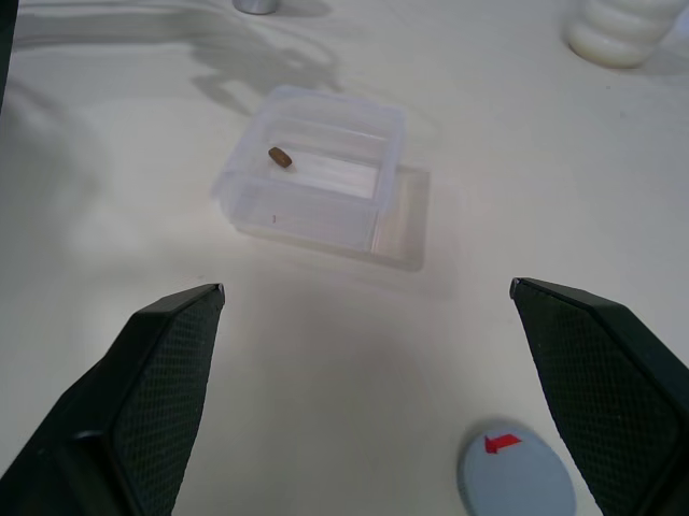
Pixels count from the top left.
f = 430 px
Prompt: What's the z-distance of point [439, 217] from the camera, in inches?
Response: approx. 11.6 in

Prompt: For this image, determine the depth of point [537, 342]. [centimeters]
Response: approx. 9.2 cm

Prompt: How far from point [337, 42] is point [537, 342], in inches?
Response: approx. 16.8 in

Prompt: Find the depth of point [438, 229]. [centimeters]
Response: approx. 28.7 cm

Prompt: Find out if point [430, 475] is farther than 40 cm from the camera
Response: no

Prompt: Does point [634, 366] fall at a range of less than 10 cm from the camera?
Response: yes

